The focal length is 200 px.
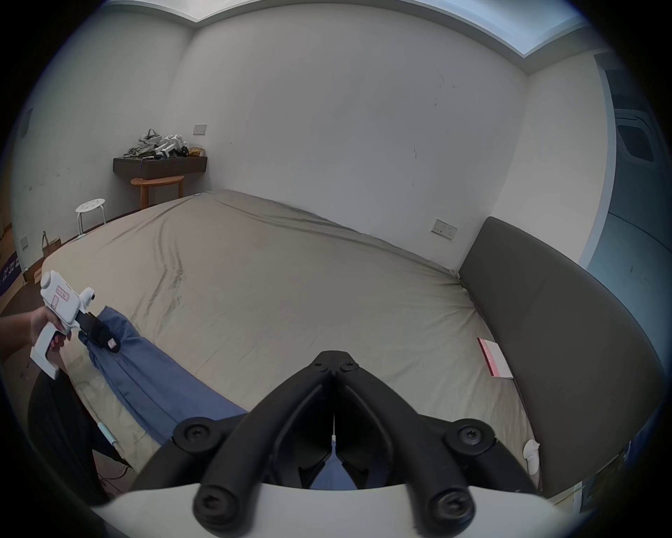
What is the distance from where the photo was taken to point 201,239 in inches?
27.76

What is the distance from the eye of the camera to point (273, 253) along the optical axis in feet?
2.582

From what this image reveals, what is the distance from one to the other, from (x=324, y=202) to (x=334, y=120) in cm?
58.1

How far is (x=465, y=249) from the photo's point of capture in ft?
4.124

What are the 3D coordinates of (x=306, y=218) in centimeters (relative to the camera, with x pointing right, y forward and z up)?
(-19.2, 125.6, 33.1)

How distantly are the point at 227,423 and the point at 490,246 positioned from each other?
1369 mm

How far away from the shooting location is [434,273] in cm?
116.3

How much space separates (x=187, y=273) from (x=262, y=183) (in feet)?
3.516

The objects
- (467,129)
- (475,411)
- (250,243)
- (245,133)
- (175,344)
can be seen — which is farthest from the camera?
(245,133)

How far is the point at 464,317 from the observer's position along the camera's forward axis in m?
0.806

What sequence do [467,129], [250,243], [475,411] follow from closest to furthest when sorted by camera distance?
[475,411] → [250,243] → [467,129]

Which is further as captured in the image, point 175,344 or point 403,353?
point 403,353

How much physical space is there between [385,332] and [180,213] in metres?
1.142

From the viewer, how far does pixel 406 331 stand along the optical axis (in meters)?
0.619

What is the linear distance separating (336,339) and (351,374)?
45.1cm

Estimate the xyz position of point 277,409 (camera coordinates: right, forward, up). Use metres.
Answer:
(-0.021, 0.058, -0.050)

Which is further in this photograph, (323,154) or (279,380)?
(323,154)

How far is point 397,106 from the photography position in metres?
0.948

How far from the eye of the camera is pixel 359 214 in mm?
1326

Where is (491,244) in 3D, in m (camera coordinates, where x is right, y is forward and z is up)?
(0.949, 0.961, 0.151)

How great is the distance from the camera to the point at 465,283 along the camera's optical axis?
3.757ft

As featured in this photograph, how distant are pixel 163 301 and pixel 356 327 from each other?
56.5 centimetres
